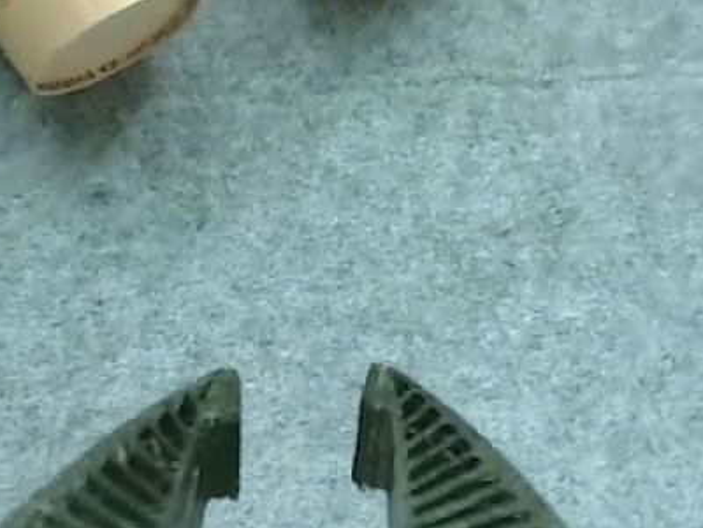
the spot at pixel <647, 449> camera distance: 10.6 inches.
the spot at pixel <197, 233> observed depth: 9.6 inches.
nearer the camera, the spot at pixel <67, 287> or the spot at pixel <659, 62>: The spot at pixel <67, 287>.
